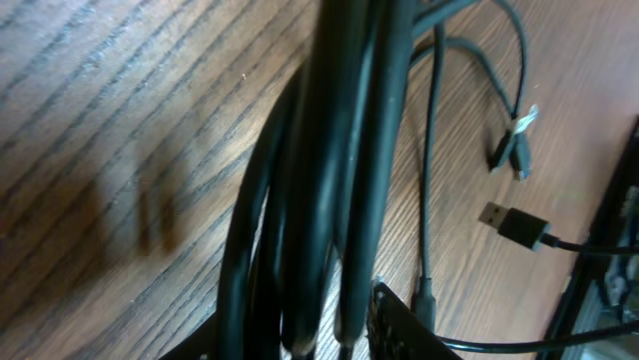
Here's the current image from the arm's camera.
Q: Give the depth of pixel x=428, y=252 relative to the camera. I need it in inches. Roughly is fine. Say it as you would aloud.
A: eight inches
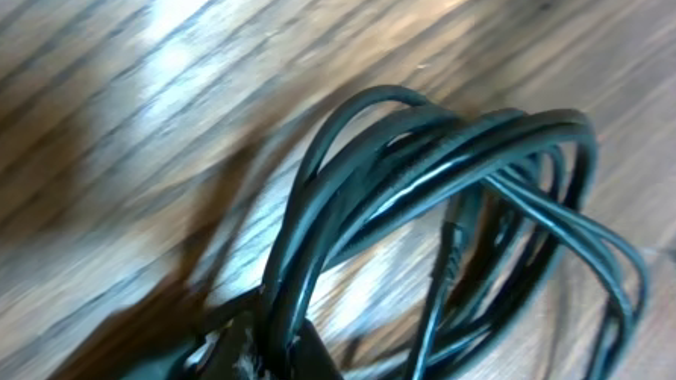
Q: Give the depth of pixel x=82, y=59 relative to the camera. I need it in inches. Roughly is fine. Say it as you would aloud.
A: four inches
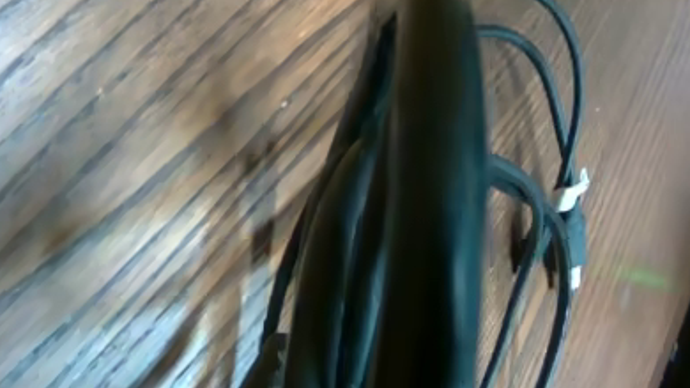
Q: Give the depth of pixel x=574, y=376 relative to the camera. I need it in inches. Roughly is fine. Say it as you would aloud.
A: twelve inches
